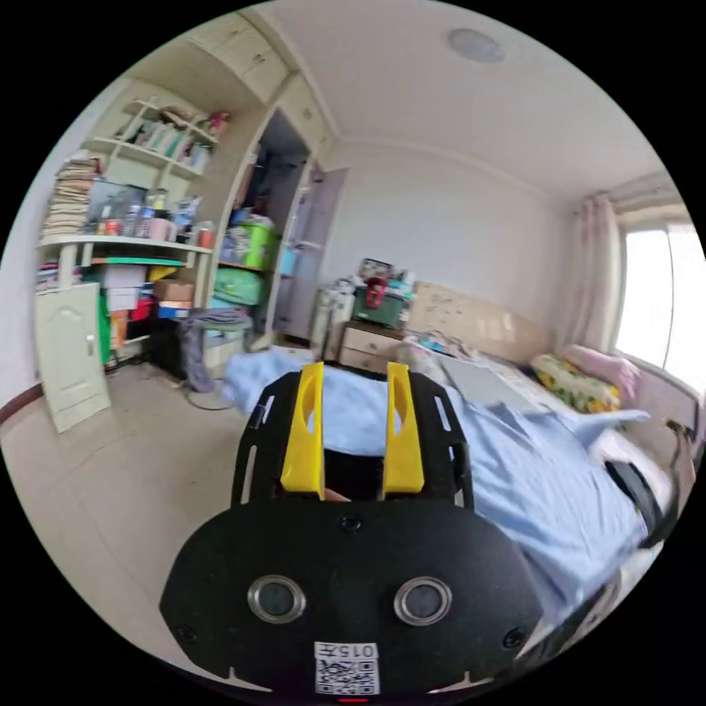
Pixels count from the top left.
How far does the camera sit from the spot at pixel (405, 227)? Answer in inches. Somewhere near 103.4 in.
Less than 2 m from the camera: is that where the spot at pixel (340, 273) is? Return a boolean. false
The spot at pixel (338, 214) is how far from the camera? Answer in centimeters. Close to 269.5 cm.
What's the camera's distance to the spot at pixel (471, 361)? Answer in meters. Roughly 2.136 m from the viewpoint.
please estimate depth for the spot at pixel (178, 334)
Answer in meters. Its depth is about 1.202 m.
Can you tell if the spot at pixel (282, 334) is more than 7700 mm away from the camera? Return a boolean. false
